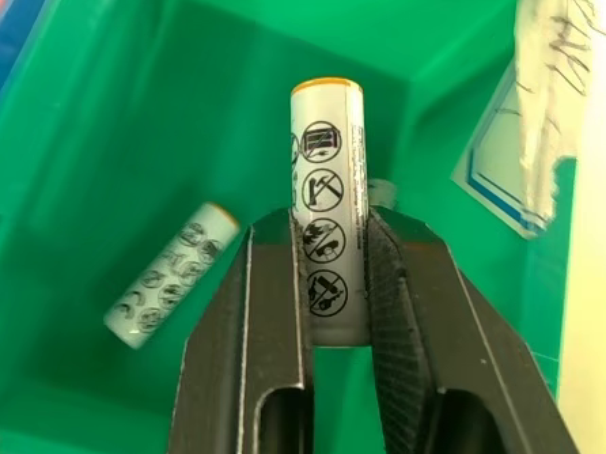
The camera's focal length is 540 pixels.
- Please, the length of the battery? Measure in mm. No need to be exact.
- about 48 mm
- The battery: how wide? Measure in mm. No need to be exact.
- about 13 mm
